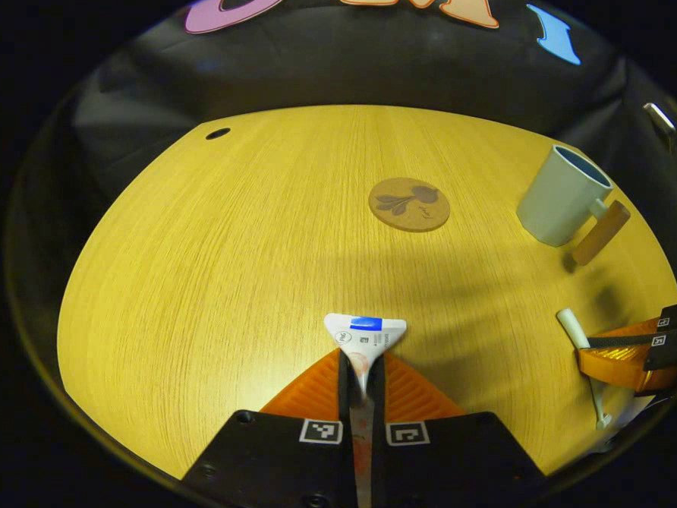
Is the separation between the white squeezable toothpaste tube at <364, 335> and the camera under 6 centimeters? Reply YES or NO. NO.
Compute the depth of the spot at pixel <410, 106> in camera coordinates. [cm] Approx. 41.4 centimeters.
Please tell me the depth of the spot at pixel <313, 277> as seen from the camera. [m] Approx. 0.184 meters.
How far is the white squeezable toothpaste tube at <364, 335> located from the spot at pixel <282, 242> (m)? Approx. 0.117 meters.
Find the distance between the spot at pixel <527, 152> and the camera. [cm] Approx. 31.5 centimeters.
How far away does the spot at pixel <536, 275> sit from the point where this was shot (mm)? Approx. 165 millimeters.
